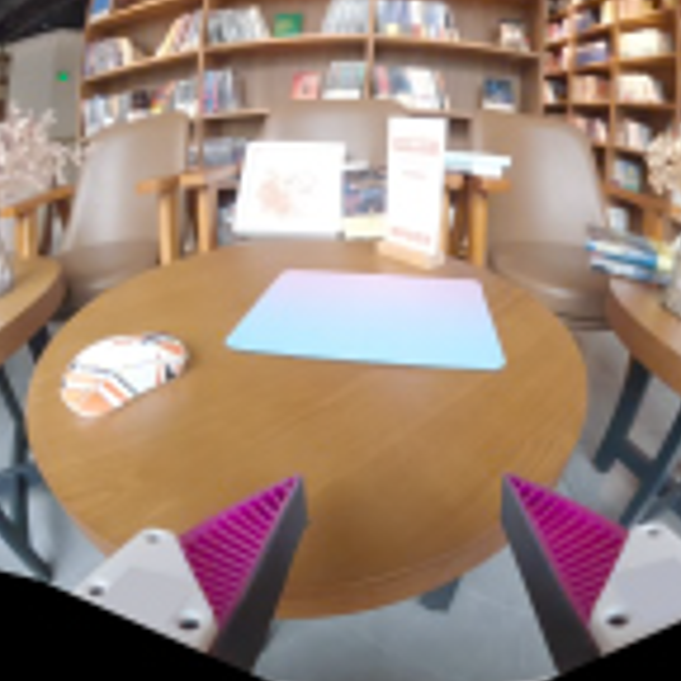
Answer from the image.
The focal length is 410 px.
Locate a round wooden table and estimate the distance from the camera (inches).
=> (305, 451), 10.5 inches
